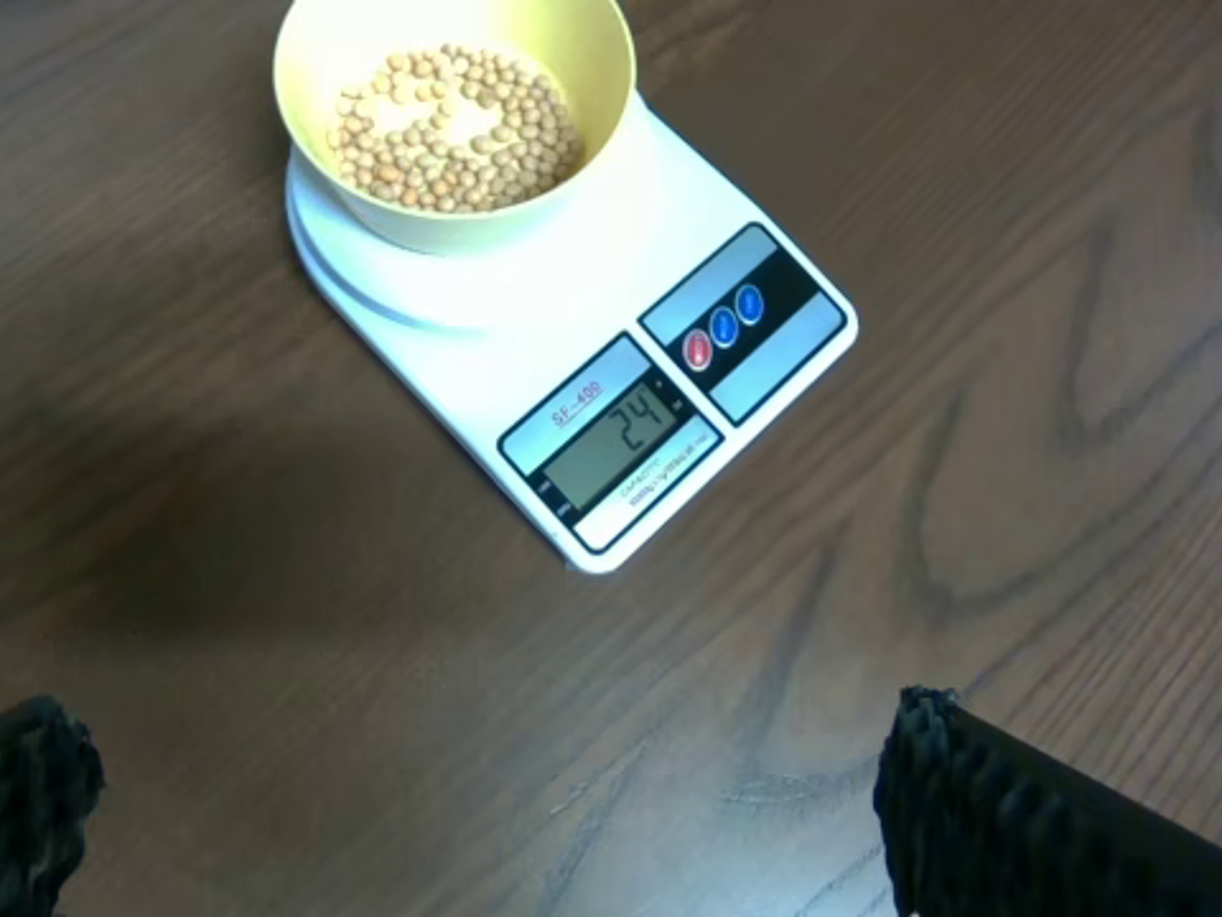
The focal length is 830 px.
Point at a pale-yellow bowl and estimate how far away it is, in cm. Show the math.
Pixel: (584, 52)
Opposite edges: (288, 127), (617, 127)
Apparent span = 617 − 288 = 329 px
True span ≈ 11.0 cm
Depth = focal length × true span / apparent span = 830 × 11.0 / 329 = 27.8 cm
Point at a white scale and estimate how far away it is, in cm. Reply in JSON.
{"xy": [607, 347], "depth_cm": 30.9}
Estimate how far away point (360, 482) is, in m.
0.313
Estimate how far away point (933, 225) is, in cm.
35.4
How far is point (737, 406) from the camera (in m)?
0.310
